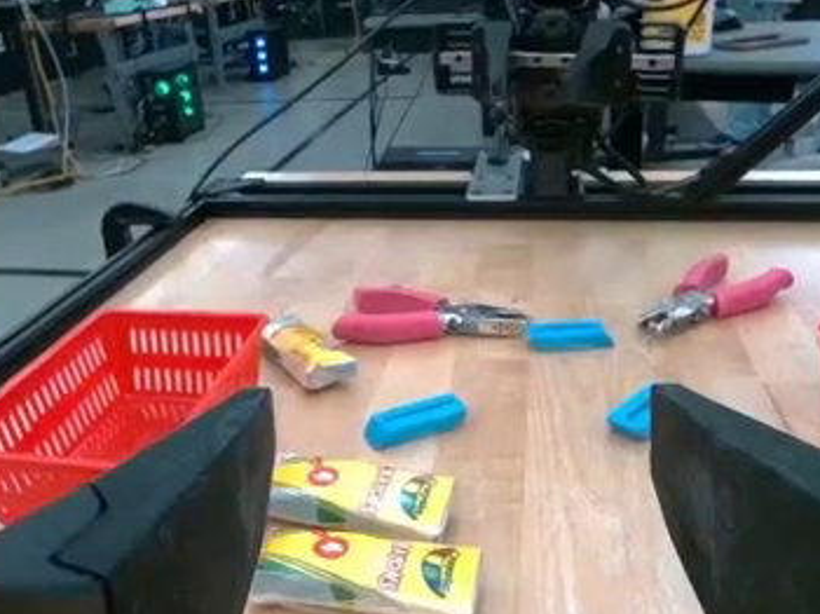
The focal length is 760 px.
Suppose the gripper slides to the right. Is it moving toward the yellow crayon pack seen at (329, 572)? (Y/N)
N

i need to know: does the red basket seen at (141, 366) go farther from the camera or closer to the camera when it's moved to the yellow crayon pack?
closer

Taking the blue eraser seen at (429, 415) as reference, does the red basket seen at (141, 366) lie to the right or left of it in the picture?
left

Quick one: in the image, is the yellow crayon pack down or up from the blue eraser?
down

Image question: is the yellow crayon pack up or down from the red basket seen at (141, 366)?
down

